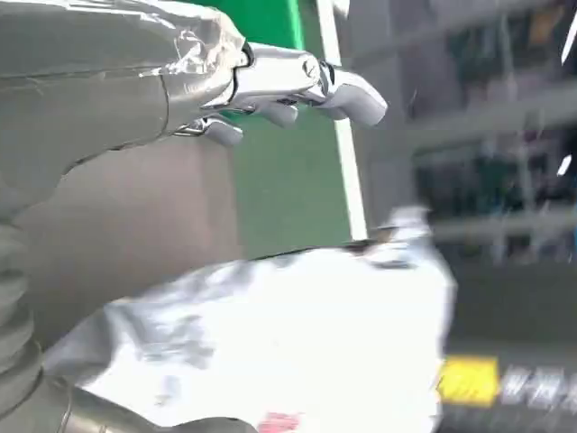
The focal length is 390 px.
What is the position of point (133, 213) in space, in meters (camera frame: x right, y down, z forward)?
(-0.098, -0.002, 0.245)

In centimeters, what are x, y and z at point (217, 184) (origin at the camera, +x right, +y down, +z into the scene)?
(-5.9, -2.7, 32.1)

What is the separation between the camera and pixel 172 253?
270 millimetres

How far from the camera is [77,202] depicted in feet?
0.697

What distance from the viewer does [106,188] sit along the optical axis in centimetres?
22.9

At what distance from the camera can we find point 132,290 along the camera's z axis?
0.239 metres

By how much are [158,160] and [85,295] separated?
0.101 meters

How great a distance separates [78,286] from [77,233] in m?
0.029

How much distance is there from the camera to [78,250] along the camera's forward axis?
0.693 feet

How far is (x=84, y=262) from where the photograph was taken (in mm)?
213

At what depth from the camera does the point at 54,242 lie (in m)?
0.200

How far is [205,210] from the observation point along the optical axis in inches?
11.95
